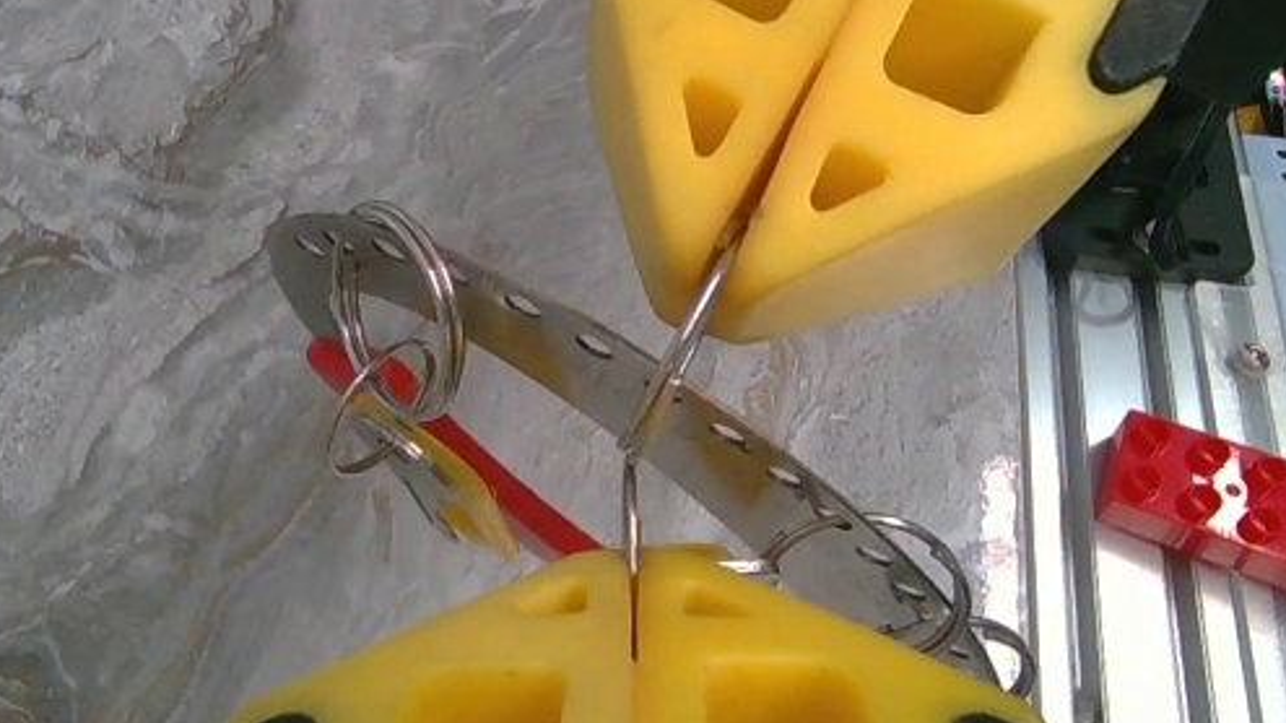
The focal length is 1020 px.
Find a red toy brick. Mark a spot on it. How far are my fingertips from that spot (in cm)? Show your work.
Where the fingertips would meet: at (629, 614), depth ≈ 9.3 cm
Red toy brick: at (1230, 503), depth ≈ 29.6 cm
Forward = object depth - fingertip depth = 29.6 - 9.3 = 20.3 cm
Right of the fingertips ≈ 17.9 cm
Down from the fingertips ≈ 4.5 cm
Distance = √(forward² + right² + down²) = √(20.3² + 17.9² + 4.5²) = 27.4 cm
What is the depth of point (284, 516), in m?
0.319
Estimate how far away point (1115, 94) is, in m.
0.082
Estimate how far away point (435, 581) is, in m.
0.307
